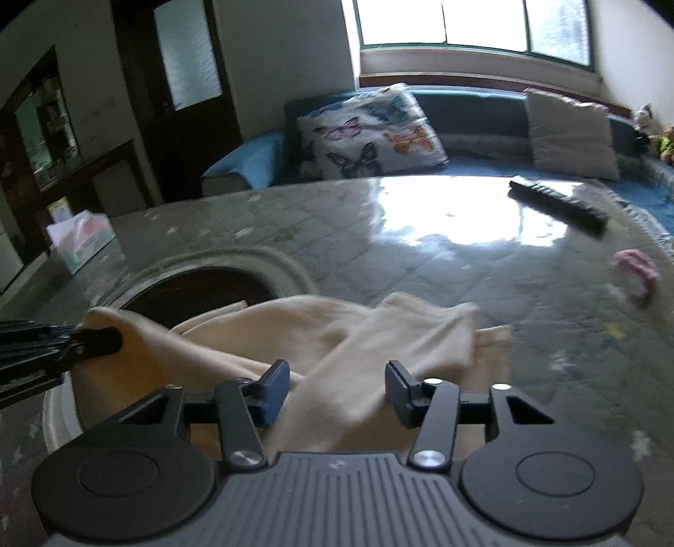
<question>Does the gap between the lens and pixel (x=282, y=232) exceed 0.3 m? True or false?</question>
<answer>True</answer>
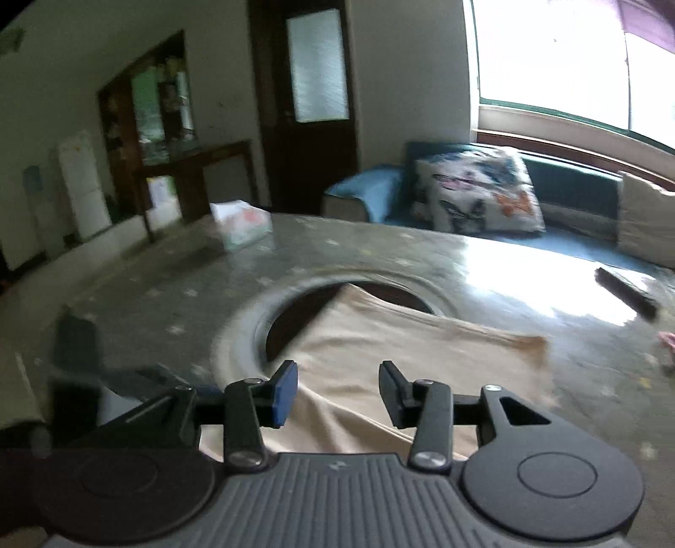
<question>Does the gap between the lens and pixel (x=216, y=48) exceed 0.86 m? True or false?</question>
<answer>True</answer>
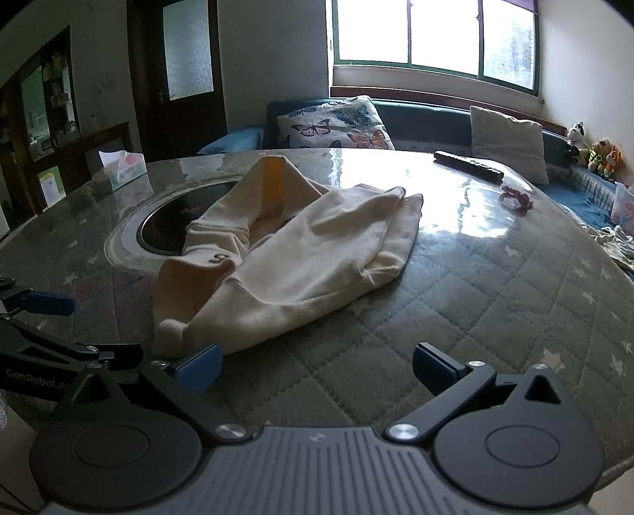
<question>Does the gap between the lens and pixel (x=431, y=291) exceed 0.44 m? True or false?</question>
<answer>False</answer>
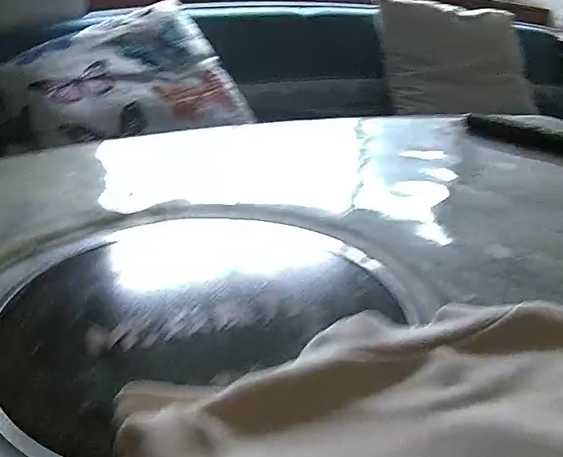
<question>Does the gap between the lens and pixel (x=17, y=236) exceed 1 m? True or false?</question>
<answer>False</answer>
